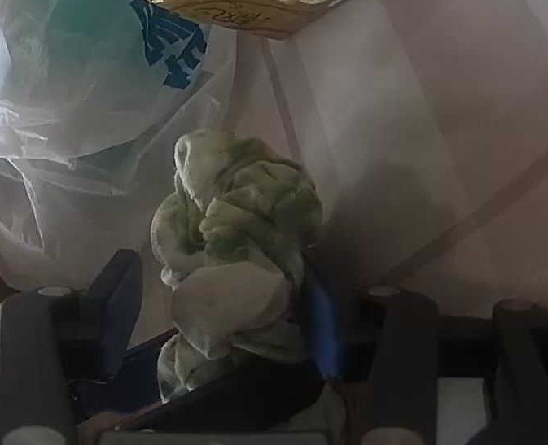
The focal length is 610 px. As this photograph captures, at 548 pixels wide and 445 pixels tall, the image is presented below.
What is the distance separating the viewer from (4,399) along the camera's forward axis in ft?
0.213

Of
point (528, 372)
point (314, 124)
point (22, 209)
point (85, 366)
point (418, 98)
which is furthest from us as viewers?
point (22, 209)

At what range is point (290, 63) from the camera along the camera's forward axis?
0.200 meters

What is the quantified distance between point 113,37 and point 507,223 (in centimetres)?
17.2

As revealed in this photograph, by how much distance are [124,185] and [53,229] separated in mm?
40

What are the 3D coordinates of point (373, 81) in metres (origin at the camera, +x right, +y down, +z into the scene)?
(0.028, -0.039, 0.166)

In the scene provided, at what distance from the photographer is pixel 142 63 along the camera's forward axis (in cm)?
23.6

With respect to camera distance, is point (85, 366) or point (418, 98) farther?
point (418, 98)

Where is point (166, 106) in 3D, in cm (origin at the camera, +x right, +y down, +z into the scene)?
(-4.2, -4.5, 23.4)

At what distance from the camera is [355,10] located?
6.88 inches

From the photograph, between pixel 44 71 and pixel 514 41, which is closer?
pixel 514 41

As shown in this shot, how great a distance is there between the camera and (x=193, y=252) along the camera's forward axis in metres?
0.139

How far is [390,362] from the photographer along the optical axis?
80mm

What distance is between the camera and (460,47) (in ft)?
0.460

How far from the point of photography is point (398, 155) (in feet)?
0.513

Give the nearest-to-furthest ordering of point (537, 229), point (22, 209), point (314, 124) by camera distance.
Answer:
1. point (537, 229)
2. point (314, 124)
3. point (22, 209)

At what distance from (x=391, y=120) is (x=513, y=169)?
43mm

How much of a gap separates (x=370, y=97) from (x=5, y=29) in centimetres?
15.9

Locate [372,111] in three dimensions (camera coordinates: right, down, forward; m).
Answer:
(0.027, -0.030, 0.165)

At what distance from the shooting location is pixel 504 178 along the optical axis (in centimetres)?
12.7

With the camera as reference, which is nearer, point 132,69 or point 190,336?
point 190,336

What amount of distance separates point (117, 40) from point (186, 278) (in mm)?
140

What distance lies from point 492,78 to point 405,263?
0.162ft
